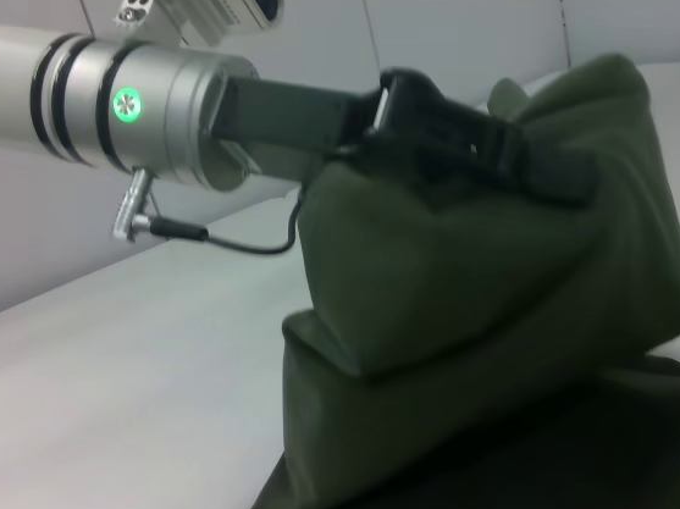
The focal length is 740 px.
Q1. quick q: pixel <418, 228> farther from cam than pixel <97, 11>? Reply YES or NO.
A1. NO

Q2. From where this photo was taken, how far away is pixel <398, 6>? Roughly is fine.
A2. Around 42 in

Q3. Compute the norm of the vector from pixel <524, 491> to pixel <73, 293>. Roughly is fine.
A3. Around 24 in

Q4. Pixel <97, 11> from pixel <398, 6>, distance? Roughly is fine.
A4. Around 17 in

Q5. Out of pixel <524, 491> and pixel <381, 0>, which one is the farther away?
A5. Pixel <381, 0>

